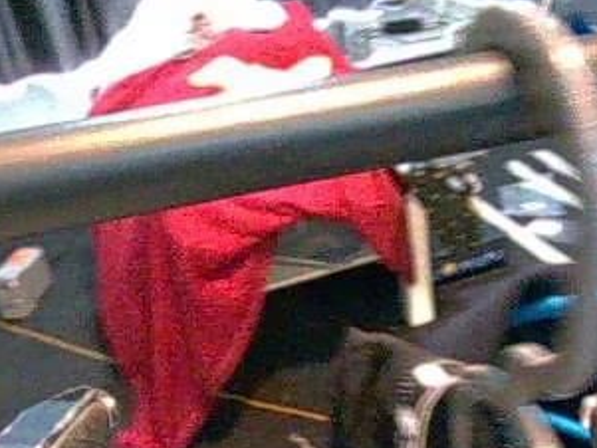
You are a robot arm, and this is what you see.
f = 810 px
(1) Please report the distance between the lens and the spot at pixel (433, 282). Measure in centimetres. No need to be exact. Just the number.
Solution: 151
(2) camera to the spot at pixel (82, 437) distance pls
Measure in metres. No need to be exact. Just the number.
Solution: 0.09
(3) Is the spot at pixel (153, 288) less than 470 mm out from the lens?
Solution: No.
